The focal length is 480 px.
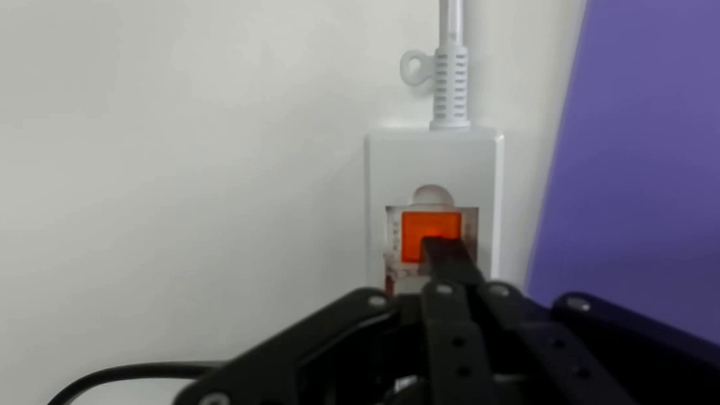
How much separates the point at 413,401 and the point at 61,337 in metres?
0.248

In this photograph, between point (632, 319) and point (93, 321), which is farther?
point (93, 321)

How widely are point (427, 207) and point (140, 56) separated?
15.0 cm

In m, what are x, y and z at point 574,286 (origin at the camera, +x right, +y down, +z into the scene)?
(0.092, 0.036, 0.208)

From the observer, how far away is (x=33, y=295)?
0.853 feet

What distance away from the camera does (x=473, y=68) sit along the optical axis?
0.198 meters

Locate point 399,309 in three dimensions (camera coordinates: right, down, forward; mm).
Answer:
(10, 28, 124)

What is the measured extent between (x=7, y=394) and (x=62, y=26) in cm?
21.1

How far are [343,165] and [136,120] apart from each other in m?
0.102

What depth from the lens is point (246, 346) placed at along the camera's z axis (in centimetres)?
24.2

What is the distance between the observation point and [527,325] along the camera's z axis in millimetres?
104

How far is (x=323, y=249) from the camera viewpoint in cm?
22.5

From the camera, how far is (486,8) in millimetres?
193

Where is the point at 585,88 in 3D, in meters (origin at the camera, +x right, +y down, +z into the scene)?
(0.089, -0.045, 0.192)

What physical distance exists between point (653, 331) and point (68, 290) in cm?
26.5

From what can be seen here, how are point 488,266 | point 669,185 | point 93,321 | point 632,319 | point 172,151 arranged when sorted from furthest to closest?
point 93,321, point 172,151, point 669,185, point 488,266, point 632,319

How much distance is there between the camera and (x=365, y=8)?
201mm

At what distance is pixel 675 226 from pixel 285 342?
0.172 metres

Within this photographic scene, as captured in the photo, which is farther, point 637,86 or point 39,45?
point 39,45

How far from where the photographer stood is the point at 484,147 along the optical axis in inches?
6.51

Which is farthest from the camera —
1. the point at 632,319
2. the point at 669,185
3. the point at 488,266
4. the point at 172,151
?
the point at 172,151

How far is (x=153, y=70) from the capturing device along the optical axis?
0.731ft

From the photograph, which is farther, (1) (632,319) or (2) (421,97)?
(2) (421,97)
